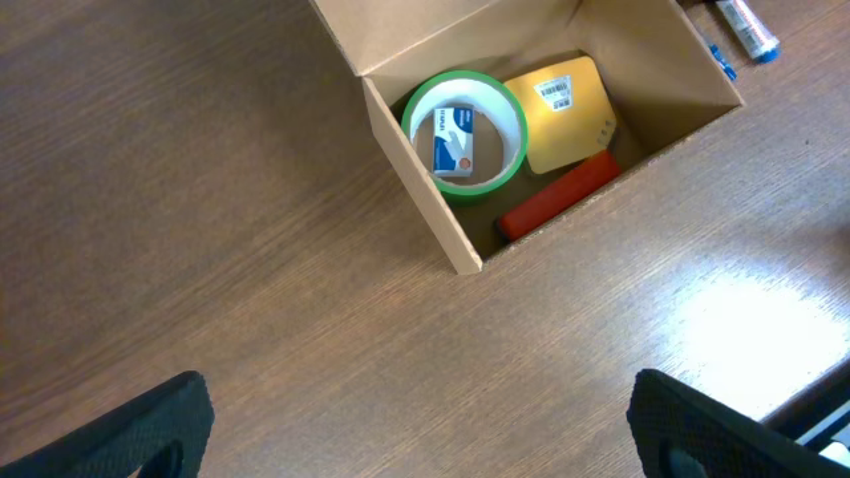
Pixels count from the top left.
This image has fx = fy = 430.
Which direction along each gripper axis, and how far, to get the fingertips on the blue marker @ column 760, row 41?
It's 28.0 centimeters to the right, 6.4 centimeters up and 32.3 centimeters forward in the gripper's frame.

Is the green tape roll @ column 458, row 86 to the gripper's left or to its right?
Right for the green tape roll @ column 458, row 86.

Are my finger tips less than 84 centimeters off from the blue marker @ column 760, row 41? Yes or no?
Yes.

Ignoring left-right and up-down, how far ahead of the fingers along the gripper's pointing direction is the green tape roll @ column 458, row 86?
About 26.0 centimeters along the axis.

